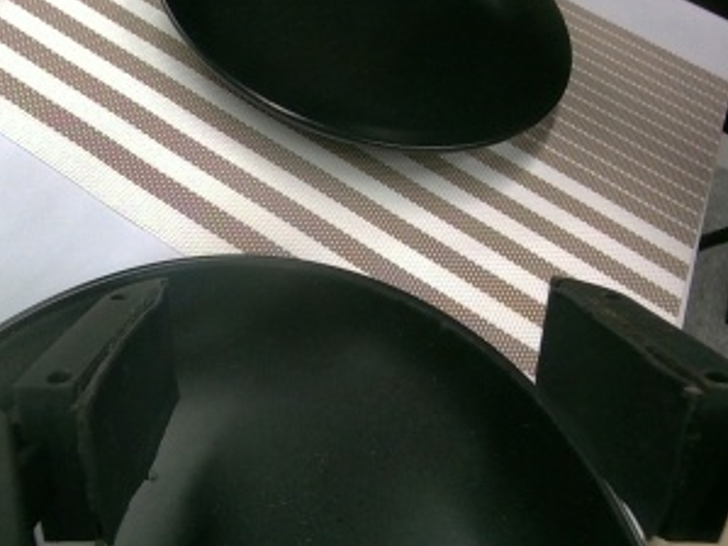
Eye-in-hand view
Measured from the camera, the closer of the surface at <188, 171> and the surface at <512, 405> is the surface at <512, 405>.
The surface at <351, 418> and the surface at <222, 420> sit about 0.039 m from each other.
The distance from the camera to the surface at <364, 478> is 0.156 m.
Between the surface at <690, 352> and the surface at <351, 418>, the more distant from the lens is the surface at <351, 418>.
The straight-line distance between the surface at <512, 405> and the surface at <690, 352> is 0.093 m.
